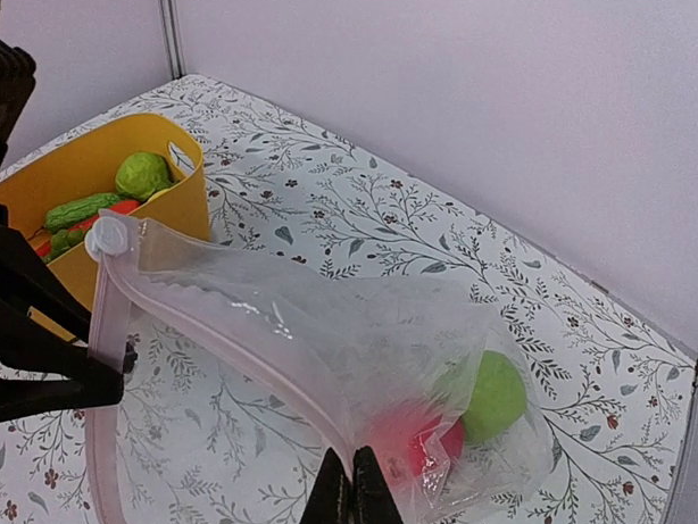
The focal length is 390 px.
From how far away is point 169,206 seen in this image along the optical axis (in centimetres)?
33.9

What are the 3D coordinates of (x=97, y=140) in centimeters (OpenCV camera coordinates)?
(-32.5, -15.8, 41.2)

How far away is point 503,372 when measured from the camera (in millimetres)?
290

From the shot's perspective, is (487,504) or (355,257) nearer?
(487,504)

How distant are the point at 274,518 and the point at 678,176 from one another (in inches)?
20.29

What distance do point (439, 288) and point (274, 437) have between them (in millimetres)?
231

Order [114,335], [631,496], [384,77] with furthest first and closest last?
[384,77] → [631,496] → [114,335]

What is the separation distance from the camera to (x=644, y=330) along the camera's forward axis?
39.2cm

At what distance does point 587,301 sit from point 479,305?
0.513 ft

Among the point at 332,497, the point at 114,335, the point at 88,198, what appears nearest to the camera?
the point at 332,497

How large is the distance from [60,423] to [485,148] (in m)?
0.579

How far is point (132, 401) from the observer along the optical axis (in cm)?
30.8

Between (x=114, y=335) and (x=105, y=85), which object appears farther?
(x=105, y=85)

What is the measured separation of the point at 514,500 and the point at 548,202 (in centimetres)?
35.1

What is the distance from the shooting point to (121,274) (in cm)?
11.2

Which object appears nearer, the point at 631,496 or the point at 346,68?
the point at 631,496

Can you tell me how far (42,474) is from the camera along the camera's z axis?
24.4cm

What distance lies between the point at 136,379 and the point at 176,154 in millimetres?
271

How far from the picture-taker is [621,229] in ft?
1.292

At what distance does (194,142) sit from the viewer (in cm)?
38.3

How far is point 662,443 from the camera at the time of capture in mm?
294

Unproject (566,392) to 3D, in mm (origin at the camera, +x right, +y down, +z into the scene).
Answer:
(223, 134, 339)

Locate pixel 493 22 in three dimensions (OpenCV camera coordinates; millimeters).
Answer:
(163, -269, 357)
